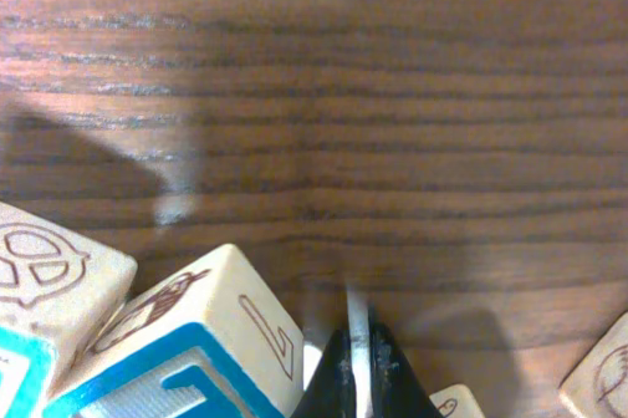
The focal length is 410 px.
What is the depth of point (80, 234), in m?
0.081
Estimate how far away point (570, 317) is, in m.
0.102
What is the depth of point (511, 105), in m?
0.084
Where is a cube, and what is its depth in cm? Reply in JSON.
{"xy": [187, 372], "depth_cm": 6.1}
